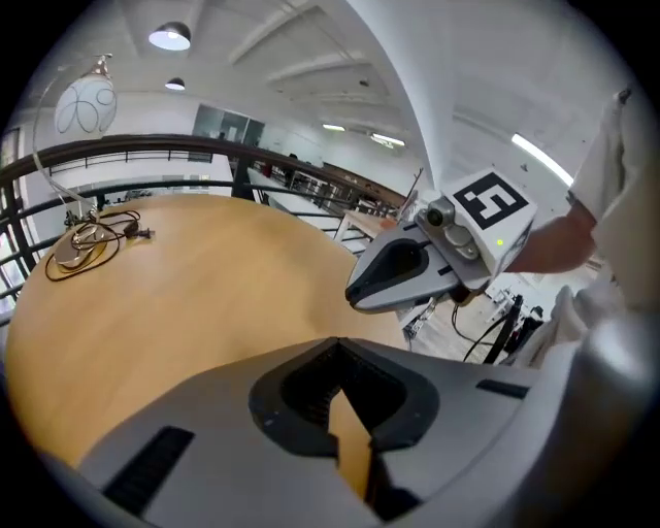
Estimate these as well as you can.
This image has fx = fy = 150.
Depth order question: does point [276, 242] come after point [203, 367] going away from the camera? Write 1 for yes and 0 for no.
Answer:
1
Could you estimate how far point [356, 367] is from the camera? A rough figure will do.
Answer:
That's 8 centimetres.
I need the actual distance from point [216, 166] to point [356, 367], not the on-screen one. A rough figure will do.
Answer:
About 558 centimetres.
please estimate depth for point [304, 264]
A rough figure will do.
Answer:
Depth: 45 centimetres.
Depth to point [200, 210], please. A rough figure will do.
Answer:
Point [200, 210] sits about 43 centimetres away.
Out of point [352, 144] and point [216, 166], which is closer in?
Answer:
Point [216, 166], it seems.
